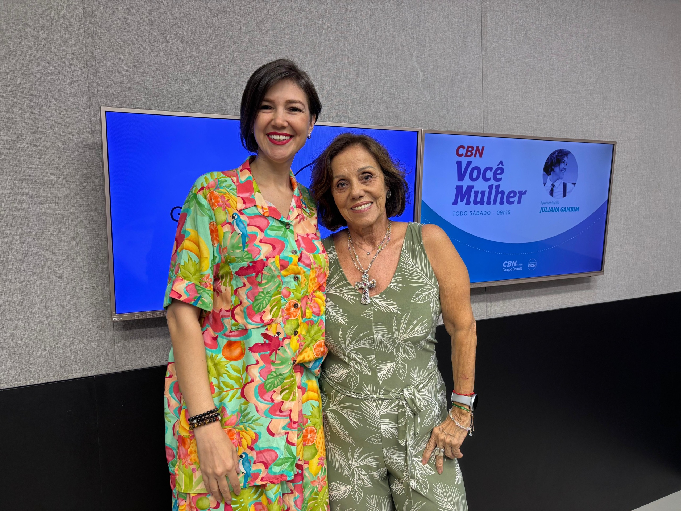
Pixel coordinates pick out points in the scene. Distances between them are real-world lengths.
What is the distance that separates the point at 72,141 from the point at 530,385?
8.24ft

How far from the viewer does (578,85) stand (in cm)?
279

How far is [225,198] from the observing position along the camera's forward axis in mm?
1186

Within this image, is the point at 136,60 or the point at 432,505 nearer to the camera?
the point at 432,505

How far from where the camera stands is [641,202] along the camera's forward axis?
306cm

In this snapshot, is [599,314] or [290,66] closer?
[290,66]

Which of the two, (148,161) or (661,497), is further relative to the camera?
(661,497)

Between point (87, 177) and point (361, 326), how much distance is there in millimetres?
1112

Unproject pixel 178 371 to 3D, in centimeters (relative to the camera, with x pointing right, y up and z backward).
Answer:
(-38, -27, -116)

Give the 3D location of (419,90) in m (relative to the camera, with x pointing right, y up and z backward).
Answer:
(0.38, 0.79, -2.33)

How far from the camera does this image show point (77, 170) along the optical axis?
5.56 feet

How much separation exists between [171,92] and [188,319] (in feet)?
3.47

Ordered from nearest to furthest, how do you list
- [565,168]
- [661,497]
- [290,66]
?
[290,66]
[565,168]
[661,497]

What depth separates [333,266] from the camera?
1467 millimetres

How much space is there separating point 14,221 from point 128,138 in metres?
0.46

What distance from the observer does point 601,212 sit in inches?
110

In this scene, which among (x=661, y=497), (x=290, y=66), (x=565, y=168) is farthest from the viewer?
(x=661, y=497)

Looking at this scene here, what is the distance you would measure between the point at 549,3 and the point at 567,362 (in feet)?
6.62

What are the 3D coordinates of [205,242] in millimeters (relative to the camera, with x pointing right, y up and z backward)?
(-317, 30, -1141)

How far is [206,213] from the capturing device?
1.16 meters

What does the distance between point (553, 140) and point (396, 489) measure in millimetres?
1975

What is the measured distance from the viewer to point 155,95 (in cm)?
180

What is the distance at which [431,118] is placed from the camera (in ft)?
7.81
